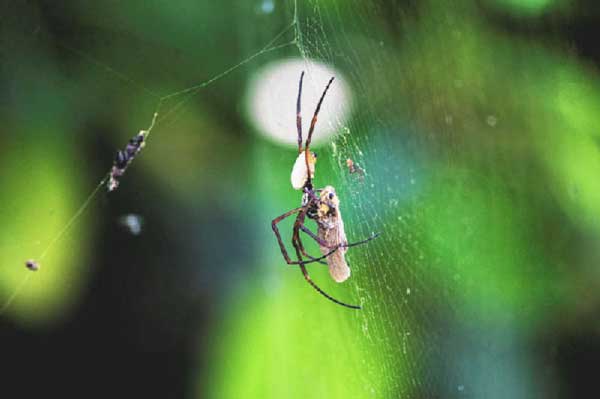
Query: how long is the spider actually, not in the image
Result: 3.5 in
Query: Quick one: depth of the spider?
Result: 12.1 in
